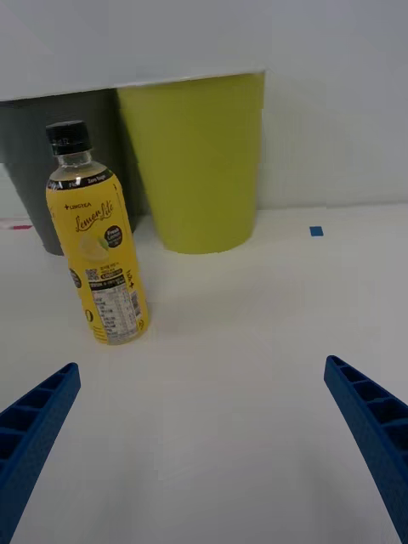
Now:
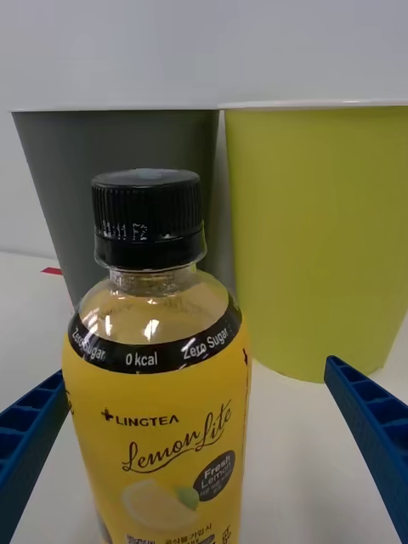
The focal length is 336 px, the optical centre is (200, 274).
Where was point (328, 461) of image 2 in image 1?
[204, 282]
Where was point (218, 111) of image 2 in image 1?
[115, 89]
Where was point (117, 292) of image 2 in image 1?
[63, 165]
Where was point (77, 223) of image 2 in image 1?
[36, 174]
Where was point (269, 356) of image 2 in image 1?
[175, 244]
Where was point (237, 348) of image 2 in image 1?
[110, 183]
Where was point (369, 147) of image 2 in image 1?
[190, 102]
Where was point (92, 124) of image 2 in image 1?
[35, 106]
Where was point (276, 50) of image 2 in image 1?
[153, 40]
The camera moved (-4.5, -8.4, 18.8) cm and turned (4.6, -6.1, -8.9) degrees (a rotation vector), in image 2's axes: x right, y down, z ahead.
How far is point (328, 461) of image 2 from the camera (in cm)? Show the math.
Match in image 1: (204, 282)
Lens distortion: small
With the camera's turn undone = (204, 282) rotated by (-4.6, 6.1, 8.9) degrees = (237, 312)
Parallax in y = 312 − 461 = -149 px
Pixels from centre = 312 − 274 = 38 px
Depth = (focal length × move down − pixels from centre × move ahead) ÷ parallax = (336 × (-8.4) − 38 × 18.8) ÷ (-149) = (-2822.4 − 714.4) ÷ (-149) = -3536.8 ÷ (-149) = 23.7 cm
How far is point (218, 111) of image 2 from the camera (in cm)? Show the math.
Match in image 1: (115, 89)
Lens distortion: small
With the camera's turn undone = (115, 89) rotated by (-4.6, 6.1, 8.9) degrees = (180, 118)
Parallax in x = 180 − 218 = -38 px
Pixels from centre = 180 − 200 = -20 px
Depth = (focal length × move right − pixels from centre × move ahead) ÷ parallax = (336 × (-4.5) − (-20) × 18.8) ÷ (-38) = (-1512 − (-376)) ÷ (-38) = -1136 ÷ (-38) = 29.9 cm
